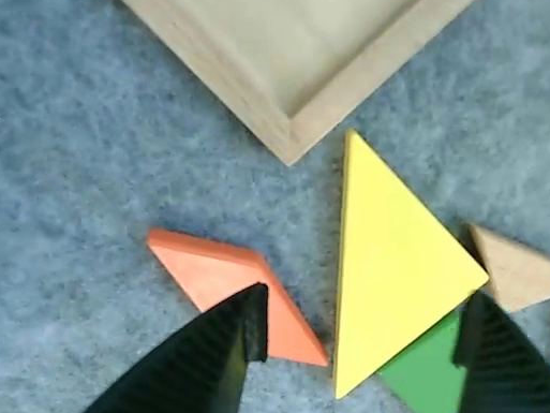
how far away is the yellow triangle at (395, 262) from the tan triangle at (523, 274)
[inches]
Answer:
The distance is about 1.7 in.
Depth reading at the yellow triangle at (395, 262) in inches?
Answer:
5.9 in or so.
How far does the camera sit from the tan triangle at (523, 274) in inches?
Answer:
Roughly 6.1 in from the viewpoint.
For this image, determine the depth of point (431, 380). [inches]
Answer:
I'd say 6.6 in.
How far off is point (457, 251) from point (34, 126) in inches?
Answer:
Roughly 5.1 in in a straight line.
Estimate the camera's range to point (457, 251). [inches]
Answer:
It's roughly 5.9 in from the lens.
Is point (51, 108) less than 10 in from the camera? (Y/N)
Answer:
Y
